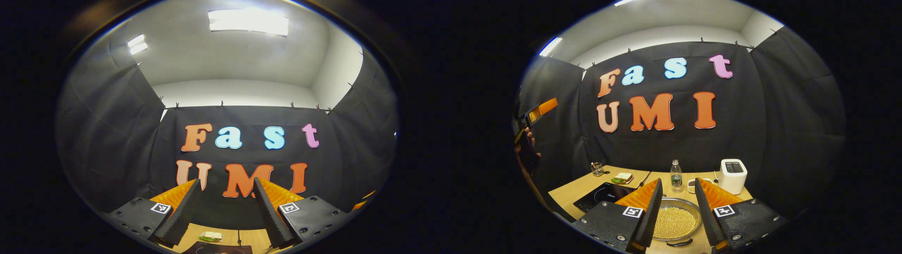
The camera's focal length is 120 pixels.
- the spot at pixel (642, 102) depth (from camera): 33 inches.
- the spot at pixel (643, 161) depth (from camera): 37 inches.
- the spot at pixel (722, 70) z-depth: 28 inches.
